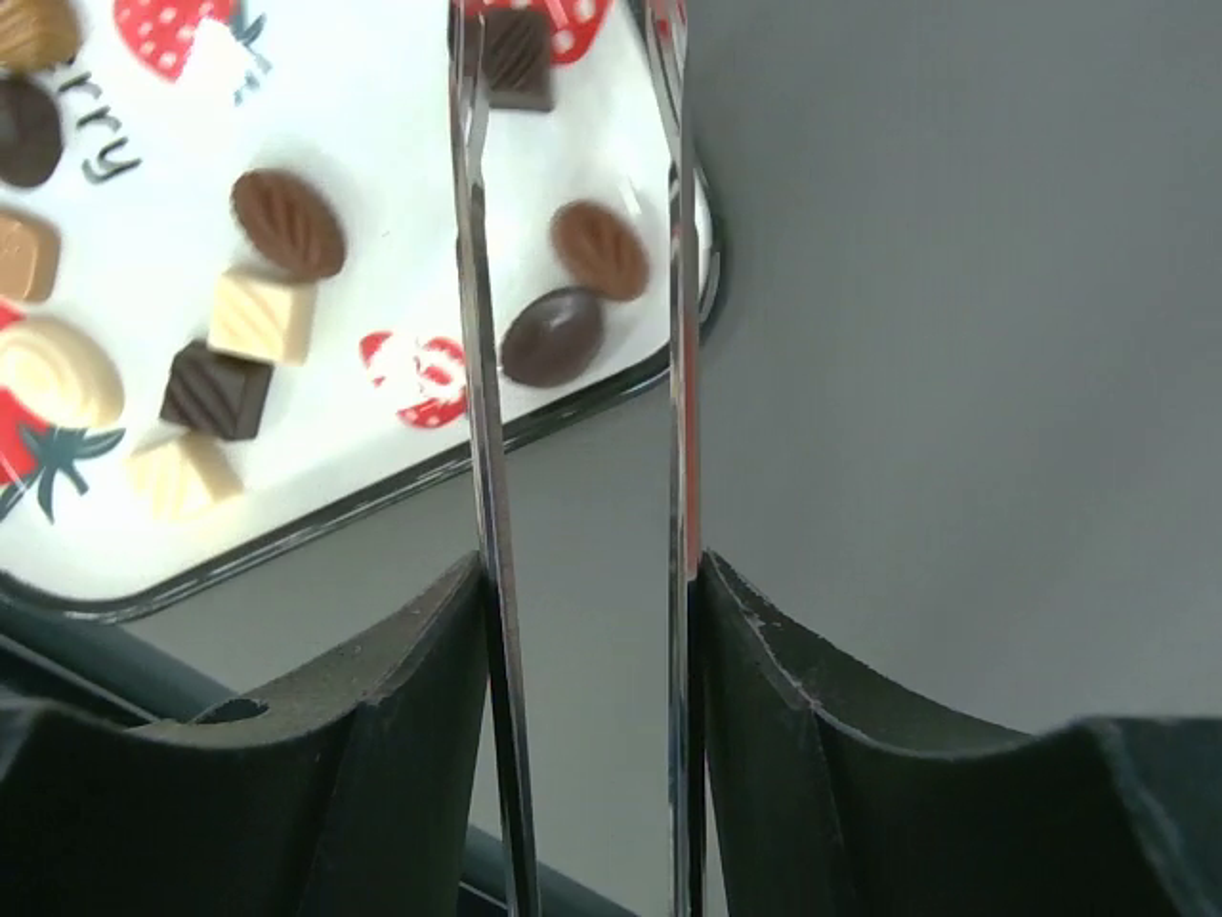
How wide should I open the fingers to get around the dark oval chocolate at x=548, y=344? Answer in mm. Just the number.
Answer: 26
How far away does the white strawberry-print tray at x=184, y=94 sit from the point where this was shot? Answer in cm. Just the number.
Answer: 22.0
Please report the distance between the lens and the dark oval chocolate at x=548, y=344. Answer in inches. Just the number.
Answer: 9.1
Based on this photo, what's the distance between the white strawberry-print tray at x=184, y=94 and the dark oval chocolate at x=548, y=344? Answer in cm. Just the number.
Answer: 13.1
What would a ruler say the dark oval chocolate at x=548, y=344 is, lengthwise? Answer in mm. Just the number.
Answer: 36
